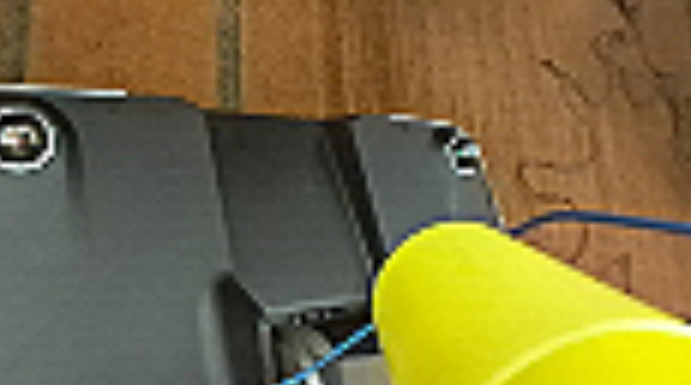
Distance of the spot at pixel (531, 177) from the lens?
1357 millimetres
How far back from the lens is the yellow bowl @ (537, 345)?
130 millimetres
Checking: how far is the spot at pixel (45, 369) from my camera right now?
391 millimetres
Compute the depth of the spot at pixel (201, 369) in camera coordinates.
437 millimetres
